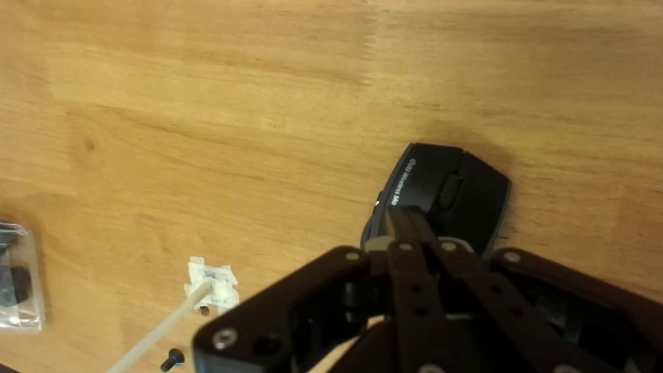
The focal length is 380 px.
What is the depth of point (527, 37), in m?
0.178
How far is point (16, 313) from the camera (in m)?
0.364
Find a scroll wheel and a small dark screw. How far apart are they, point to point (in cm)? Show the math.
Scroll wheel: at (452, 182), depth ≈ 18.1 cm
Small dark screw: at (176, 356), depth ≈ 8.0 cm
Difference across the image ≈ 9.8 cm
Depth difference = 18.1 − 8.0 = 10.1 cm
Straight-line distance = √(difference across the image² + depth difference²) = √(9.8² + 10.1²) = 14.1 cm
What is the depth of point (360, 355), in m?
0.084
